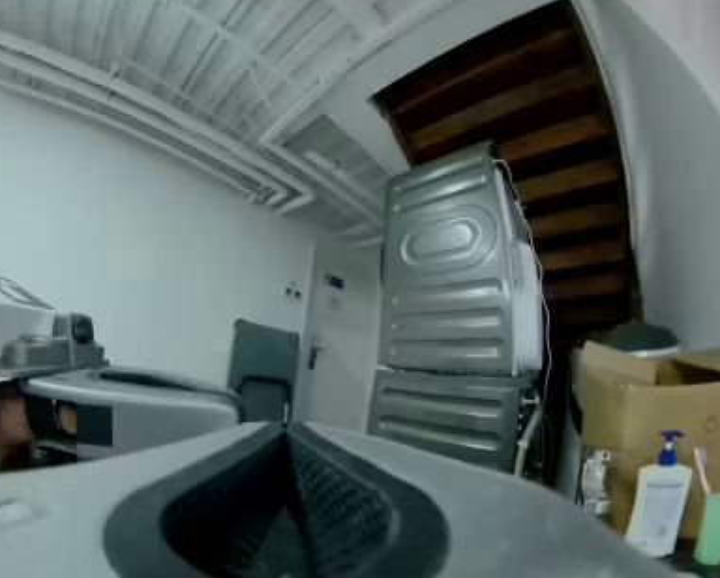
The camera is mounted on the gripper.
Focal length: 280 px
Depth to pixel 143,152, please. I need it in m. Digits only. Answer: 1.63
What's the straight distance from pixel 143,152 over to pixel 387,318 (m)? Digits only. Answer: 2.17
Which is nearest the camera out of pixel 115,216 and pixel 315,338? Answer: pixel 115,216
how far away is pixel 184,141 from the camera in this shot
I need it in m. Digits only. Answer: 1.71
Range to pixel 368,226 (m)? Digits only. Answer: 3.23
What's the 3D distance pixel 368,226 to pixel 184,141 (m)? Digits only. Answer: 2.11
